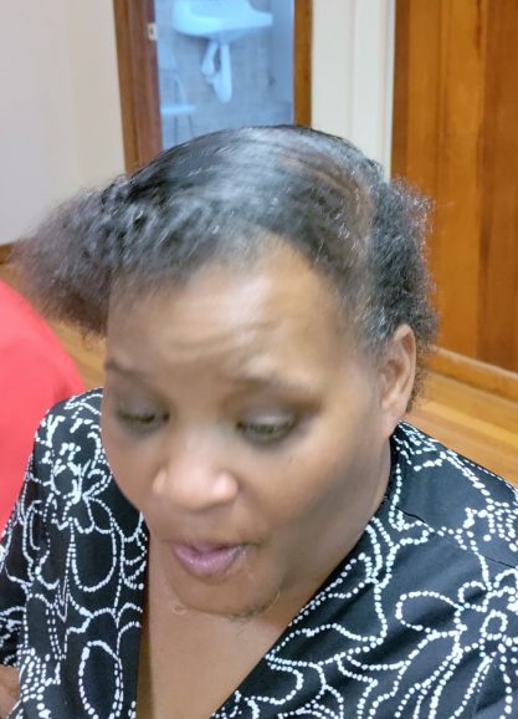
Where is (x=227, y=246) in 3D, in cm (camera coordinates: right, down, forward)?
(-2, -6, 58)

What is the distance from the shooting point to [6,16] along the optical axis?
409cm

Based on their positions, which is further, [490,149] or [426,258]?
[490,149]

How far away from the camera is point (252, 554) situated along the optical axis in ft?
1.95

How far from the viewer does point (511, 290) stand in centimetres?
292

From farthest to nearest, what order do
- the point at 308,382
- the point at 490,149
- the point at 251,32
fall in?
the point at 251,32 → the point at 490,149 → the point at 308,382

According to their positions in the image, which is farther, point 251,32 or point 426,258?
point 251,32

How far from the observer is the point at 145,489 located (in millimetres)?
598

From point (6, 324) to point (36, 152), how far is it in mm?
3469

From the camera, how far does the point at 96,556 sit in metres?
0.79

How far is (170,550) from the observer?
613 millimetres

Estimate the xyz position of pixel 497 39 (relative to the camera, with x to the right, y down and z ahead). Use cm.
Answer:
(66, -89, 271)

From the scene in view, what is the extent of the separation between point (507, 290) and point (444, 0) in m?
0.86

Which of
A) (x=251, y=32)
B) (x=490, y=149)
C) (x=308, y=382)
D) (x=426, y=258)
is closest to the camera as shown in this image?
(x=308, y=382)

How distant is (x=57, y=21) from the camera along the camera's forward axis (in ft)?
13.9

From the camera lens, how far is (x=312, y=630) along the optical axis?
67 centimetres

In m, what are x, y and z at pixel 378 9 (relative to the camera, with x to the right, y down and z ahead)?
(0.36, -1.06, 2.98)

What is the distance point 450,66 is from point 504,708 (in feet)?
8.30

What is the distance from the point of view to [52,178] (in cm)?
442

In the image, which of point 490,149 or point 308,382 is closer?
point 308,382

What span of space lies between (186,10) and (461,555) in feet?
16.7

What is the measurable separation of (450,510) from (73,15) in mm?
3935

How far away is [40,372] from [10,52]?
3464 millimetres
